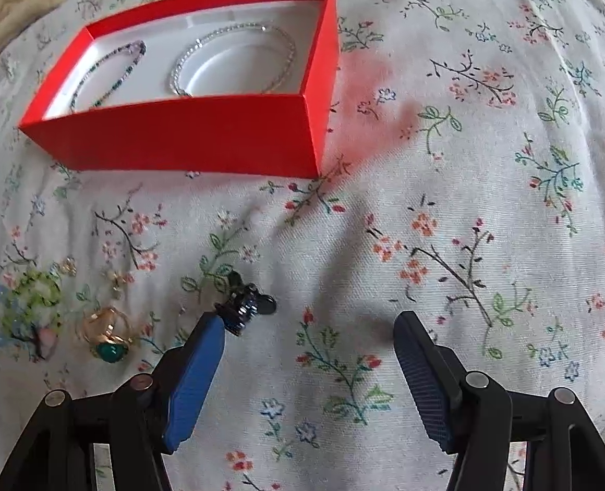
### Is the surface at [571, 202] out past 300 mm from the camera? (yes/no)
No

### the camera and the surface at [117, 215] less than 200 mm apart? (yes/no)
Yes

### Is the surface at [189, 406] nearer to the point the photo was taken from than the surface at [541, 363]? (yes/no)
Yes

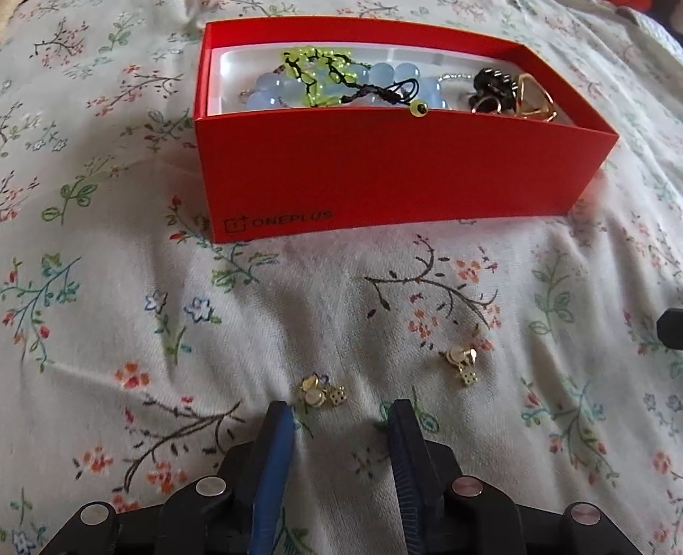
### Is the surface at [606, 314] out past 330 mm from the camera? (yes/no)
No

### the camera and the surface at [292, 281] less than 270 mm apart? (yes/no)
Yes

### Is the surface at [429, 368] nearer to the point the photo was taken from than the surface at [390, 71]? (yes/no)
Yes

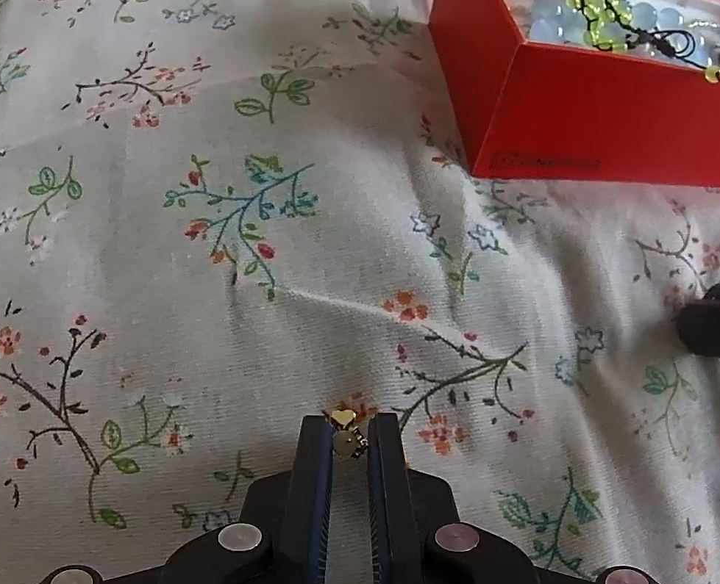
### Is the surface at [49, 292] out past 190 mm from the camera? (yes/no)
No

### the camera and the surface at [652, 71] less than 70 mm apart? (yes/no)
No

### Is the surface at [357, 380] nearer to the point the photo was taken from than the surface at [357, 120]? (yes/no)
Yes

